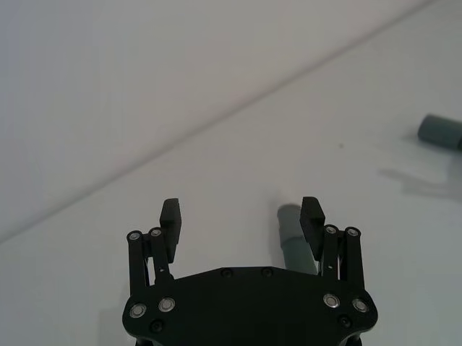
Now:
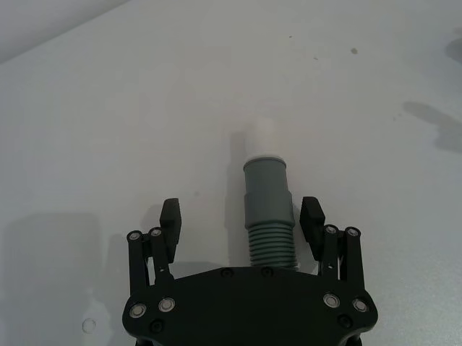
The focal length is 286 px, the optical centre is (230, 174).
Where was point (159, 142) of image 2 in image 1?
[222, 209]
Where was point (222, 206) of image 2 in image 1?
[264, 242]
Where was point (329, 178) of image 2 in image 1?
[332, 219]
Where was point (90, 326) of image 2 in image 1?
hidden
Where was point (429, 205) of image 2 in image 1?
[402, 229]
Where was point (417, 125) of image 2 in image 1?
[388, 182]
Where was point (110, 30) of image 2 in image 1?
[187, 150]
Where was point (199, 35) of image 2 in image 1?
[243, 147]
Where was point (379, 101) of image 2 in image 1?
[361, 171]
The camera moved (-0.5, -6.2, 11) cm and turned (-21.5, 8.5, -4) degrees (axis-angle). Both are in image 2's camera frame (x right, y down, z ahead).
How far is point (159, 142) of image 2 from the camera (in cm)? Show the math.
Match in image 1: (222, 209)
Lens distortion: small
Without the rotation = (222, 209) rotated by (21.5, -8.5, 4) degrees = (179, 97)
Parallax in y = 97 − 142 = -45 px
Pixels from centre = 97 − 174 = -77 px
Depth = (focal length × move down − pixels from centre × move ahead) / parallax = (286 × (-6.2) − (-77) × 11) / (-45) = (-1773.2 − (-847)) / (-45) = -926.2 / (-45) = 20.6 cm
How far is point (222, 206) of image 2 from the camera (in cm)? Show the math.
Match in image 1: (264, 242)
Lens distortion: small
Without the rotation = (264, 242) rotated by (21.5, -8.5, 4) degrees = (220, 134)
Parallax in y = 134 − 206 = -72 px
Pixels from centre = 134 − 174 = -40 px
Depth = (focal length × move down − pixels from centre × move ahead) / parallax = (286 × (-6.2) − (-40) × 11) / (-72) = (-1773.2 − (-440)) / (-72) = -1333.2 / (-72) = 18.5 cm
